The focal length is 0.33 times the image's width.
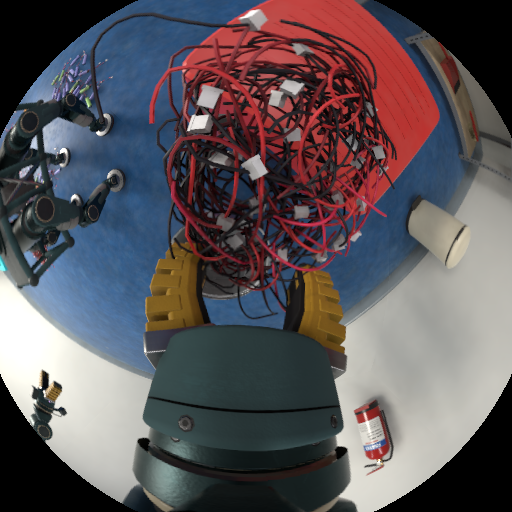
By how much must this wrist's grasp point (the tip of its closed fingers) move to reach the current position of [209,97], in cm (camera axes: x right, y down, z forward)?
(-1.2, -7.0, -7.8)

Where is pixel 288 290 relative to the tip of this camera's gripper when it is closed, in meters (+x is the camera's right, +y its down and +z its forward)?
(0.029, 0.011, 0.009)

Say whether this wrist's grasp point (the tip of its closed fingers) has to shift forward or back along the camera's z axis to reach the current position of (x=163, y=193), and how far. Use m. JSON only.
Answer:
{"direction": "forward", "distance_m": 0.431}

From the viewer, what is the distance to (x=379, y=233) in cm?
73.6

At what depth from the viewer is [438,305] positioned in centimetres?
55.3

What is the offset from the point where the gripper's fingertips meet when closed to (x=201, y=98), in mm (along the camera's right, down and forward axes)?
(-14, -70, -79)

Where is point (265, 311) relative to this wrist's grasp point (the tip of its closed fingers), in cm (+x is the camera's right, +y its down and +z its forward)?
(6.2, 32.1, 87.5)

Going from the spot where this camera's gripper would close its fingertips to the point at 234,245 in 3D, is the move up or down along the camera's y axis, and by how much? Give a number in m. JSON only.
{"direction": "up", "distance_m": 0.022}

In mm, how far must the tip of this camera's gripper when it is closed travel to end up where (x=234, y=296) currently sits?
431

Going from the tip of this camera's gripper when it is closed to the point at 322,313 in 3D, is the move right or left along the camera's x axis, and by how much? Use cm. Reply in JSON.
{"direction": "right", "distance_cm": 3.8}

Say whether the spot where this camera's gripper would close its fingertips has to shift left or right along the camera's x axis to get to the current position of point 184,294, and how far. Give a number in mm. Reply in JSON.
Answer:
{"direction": "left", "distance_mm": 27}

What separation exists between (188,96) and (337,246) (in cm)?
11.6

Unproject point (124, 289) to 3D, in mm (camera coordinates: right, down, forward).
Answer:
(-807, 205, 810)

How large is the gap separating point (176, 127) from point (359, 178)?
0.343 feet

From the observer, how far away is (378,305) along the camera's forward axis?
93.3cm

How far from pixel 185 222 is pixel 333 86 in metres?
0.100

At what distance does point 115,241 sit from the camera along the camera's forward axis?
62.9 centimetres

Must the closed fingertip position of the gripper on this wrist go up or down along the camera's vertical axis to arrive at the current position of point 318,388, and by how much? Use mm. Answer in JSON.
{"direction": "down", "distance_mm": 18}

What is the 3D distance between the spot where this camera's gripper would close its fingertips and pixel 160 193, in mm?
615

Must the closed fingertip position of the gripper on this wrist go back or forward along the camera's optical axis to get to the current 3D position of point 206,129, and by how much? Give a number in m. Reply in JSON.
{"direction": "back", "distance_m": 0.069}
